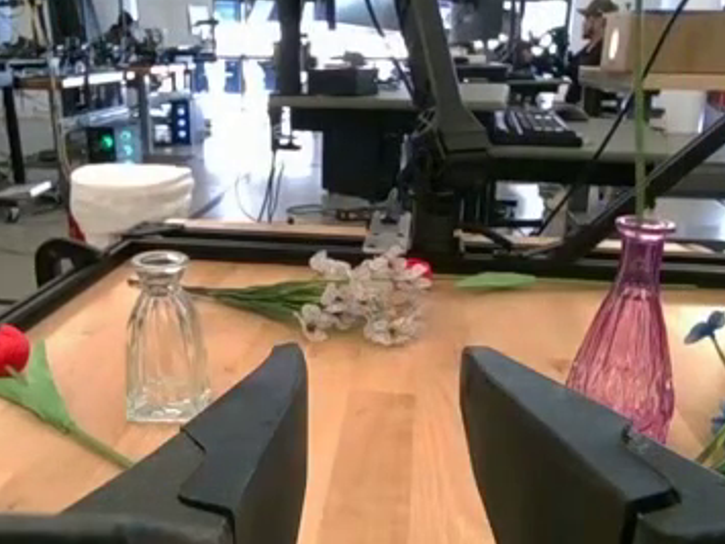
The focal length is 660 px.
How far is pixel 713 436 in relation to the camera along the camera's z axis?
452 mm

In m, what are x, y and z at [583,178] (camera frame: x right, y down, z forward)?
(0.393, -0.166, 1.203)

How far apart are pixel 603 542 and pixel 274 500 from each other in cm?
3.4

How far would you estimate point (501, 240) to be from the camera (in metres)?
0.793

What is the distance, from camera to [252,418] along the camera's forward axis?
0.253 ft

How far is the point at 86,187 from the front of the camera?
7.557 ft

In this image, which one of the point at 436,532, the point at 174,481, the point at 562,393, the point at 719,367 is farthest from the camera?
the point at 719,367

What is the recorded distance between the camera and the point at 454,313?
65.5 centimetres

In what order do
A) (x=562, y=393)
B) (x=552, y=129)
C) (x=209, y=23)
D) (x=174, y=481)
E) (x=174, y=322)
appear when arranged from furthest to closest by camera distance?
(x=209, y=23) > (x=552, y=129) > (x=174, y=322) > (x=562, y=393) > (x=174, y=481)

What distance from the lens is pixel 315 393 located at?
0.502m

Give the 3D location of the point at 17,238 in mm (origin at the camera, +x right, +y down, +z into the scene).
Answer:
(-1976, -192, 3673)

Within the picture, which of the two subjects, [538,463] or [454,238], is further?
[454,238]

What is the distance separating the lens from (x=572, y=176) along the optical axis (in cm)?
121.1

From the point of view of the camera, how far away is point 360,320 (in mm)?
616

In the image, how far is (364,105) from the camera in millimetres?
1356

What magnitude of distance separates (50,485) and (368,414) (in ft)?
0.698

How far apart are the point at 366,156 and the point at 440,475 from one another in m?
1.095

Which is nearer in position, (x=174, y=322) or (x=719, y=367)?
(x=174, y=322)

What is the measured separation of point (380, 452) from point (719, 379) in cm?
29.2

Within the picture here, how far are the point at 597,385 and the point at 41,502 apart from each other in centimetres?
35.0

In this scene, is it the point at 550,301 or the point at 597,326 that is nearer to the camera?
the point at 597,326

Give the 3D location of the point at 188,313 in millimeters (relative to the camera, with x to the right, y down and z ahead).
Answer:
(-117, 28, 441)

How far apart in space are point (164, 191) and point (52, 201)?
8.054 feet
